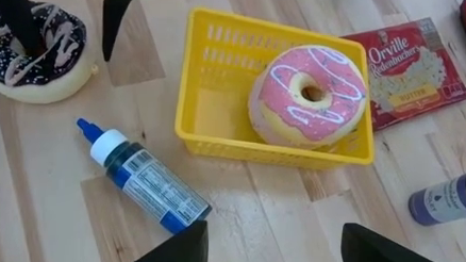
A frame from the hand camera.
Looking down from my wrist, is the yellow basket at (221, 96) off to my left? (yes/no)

yes

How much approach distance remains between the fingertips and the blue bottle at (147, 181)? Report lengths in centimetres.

13.1 centimetres

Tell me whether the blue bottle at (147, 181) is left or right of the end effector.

left

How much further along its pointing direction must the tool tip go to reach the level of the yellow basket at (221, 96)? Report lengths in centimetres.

22.6 centimetres

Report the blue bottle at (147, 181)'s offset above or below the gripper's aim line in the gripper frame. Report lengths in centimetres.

down 3.3 centimetres

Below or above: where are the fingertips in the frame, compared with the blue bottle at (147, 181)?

below

